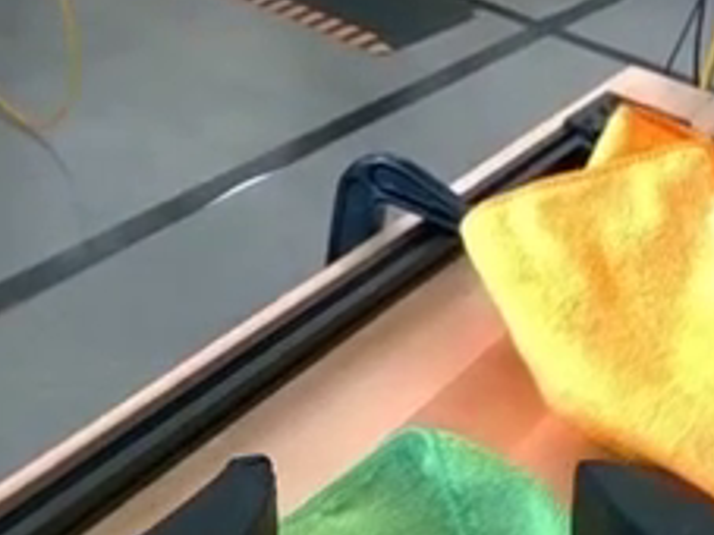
Prompt: Based on this photo, what's the distance between point (143, 221) and point (187, 448)?
a. 1.75 metres
b. 0.88 metres
c. 1.24 metres
Response: a

Prompt: What's the distance to point (529, 316) from the camera position?
a. 0.43 metres
b. 0.24 metres
Response: a

Prompt: what's the real distance point (533, 61) to point (281, 225)
a. 2.06 metres
b. 1.14 metres
Response: b

Prompt: So how far away from us is point (187, 448) in this picture?
a. 0.41 metres
b. 0.60 metres
Response: a

Prompt: Point (567, 470) is how far from the camera?
a. 0.21 metres
b. 0.84 metres
c. 0.42 metres
Response: c

Prompt: Who's farther from the camera here, point (281, 225) or point (533, 61)?
a. point (533, 61)
b. point (281, 225)
Response: a

Prompt: How far from the camera would you say point (143, 221) is?
a. 1.17 metres
b. 2.11 metres
Response: b

Prompt: If you measured straight from point (567, 470) to point (240, 237) with a ruler, what would you get?
a. 1.70 metres
b. 0.90 metres
c. 3.22 metres
d. 0.47 metres
Response: a

